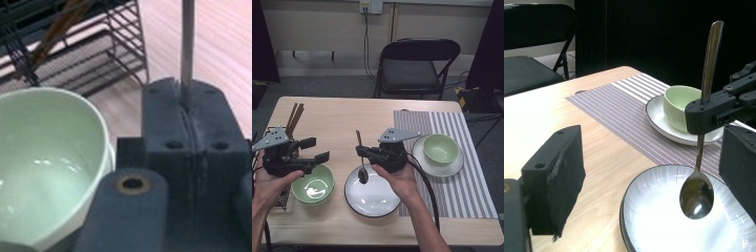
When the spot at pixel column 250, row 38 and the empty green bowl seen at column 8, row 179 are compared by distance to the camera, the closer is the empty green bowl seen at column 8, row 179.
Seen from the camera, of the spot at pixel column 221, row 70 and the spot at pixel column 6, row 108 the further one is the spot at pixel column 221, row 70.
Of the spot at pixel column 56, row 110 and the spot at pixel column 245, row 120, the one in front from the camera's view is the spot at pixel column 56, row 110.
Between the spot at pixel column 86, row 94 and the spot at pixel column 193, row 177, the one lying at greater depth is the spot at pixel column 86, row 94.
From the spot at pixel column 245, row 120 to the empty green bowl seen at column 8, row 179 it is 19.6 cm.
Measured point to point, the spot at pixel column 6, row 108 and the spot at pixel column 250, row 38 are 27.0 cm apart.
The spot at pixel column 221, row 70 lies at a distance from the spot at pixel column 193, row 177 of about 35.1 cm.
